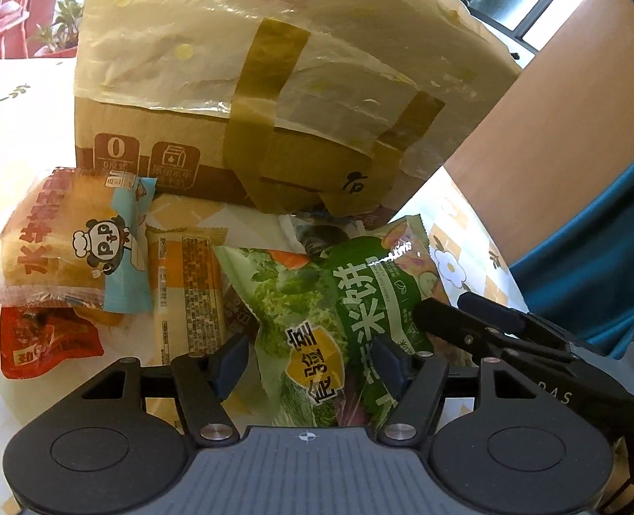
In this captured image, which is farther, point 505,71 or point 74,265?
point 505,71

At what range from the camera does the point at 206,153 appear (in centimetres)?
18.8

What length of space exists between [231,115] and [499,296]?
336mm

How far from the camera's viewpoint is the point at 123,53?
0.379ft

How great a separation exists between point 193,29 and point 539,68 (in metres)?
0.638

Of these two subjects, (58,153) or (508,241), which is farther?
(508,241)

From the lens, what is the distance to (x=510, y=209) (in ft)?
1.641

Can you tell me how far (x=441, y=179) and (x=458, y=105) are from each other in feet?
0.896

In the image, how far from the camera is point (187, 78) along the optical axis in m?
0.141

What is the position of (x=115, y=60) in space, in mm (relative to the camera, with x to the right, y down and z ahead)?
(-108, -109, 118)

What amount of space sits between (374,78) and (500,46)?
0.323 feet

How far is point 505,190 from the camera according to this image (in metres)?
0.510

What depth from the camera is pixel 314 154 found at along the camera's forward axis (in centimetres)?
20.7

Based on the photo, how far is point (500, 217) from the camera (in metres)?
0.519

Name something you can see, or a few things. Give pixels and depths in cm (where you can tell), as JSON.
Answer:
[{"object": "taped cardboard box", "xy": [272, 110], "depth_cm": 17.2}, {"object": "green rice-cracker bag", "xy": [335, 302]}, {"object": "red packet", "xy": [43, 343]}, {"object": "panda-print bread pack", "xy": [73, 252]}, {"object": "yellow packet", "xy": [189, 293]}]

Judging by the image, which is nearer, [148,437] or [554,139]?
[148,437]

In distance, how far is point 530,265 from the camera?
0.449m

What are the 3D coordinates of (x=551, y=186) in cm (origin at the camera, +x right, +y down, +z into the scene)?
(41.4, -12.9, 42.5)
